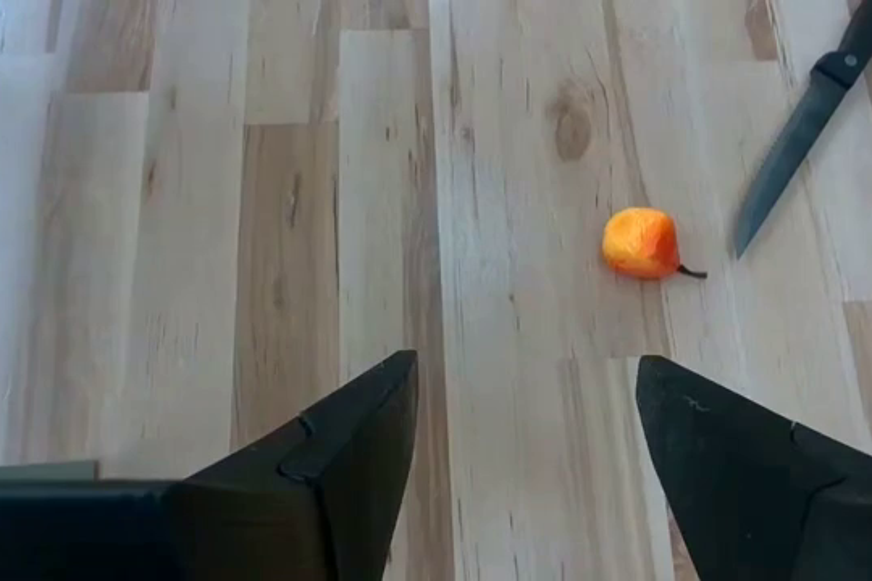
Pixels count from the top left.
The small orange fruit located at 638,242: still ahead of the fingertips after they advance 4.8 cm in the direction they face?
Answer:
yes
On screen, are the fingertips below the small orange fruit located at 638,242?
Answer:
Yes.
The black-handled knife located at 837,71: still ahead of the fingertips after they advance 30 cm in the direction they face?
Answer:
no
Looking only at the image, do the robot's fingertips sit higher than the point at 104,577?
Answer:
Yes.
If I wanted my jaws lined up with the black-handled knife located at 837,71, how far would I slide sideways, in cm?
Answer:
Approximately 16.4 cm right.
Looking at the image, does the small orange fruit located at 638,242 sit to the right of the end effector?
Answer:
yes
